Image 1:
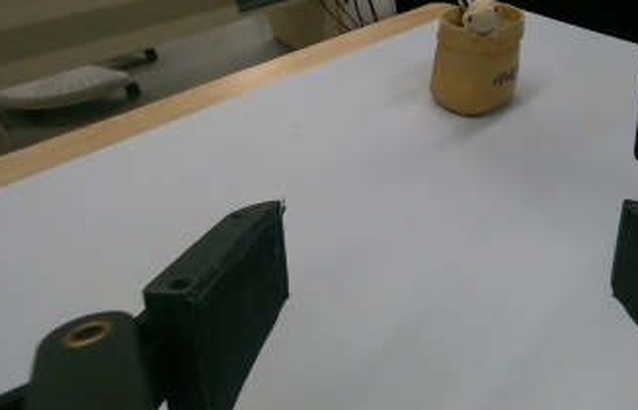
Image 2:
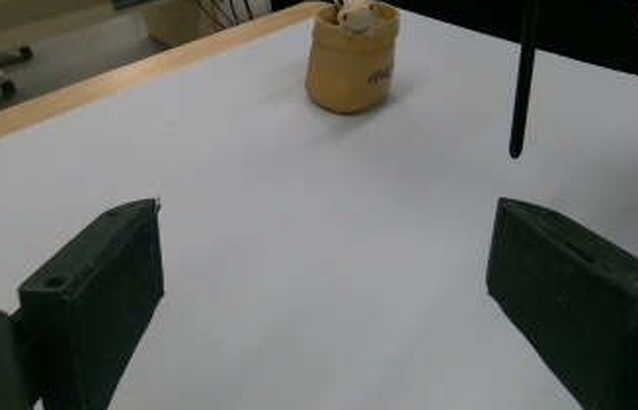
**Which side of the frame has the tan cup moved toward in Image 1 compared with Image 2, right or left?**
right

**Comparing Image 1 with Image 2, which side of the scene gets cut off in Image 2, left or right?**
left

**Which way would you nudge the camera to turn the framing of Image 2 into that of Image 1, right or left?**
left

